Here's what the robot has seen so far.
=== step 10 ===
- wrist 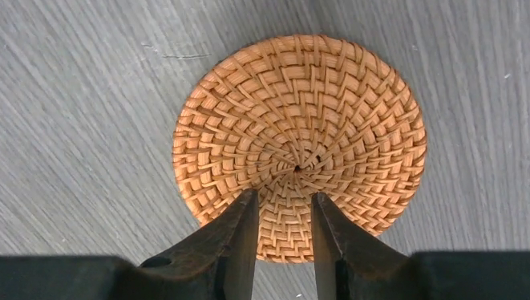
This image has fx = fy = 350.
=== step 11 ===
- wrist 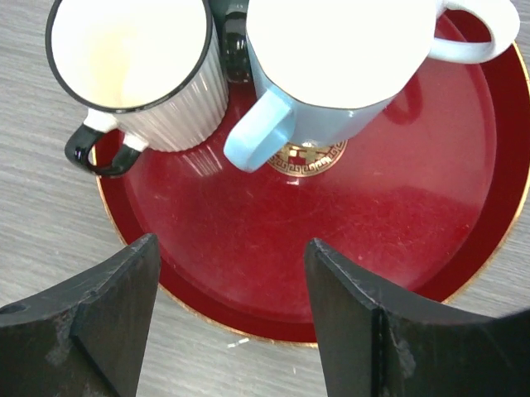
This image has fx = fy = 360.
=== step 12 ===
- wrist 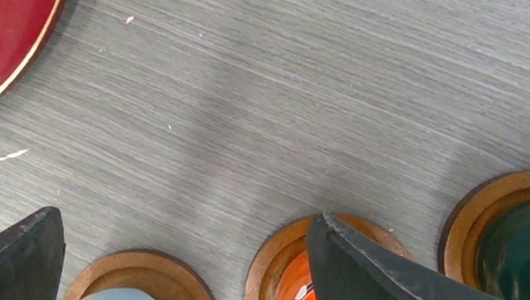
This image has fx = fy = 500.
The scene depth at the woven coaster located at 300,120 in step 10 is 13.8 cm.
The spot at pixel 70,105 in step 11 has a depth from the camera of 27.9 cm.
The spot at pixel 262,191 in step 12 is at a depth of 32.6 cm.
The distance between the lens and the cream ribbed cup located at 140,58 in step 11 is 18.0 cm.
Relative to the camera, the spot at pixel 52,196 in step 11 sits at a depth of 27.0 cm.
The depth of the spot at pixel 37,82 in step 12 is 32.4 cm.
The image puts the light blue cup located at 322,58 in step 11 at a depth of 15.8 cm.
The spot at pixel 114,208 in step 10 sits 16.2 cm from the camera.
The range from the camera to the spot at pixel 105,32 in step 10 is 12.8 cm.
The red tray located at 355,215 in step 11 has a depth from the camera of 26.6 cm.
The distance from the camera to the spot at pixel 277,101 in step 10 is 13.5 cm.
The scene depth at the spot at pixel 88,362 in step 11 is 7.6 cm.
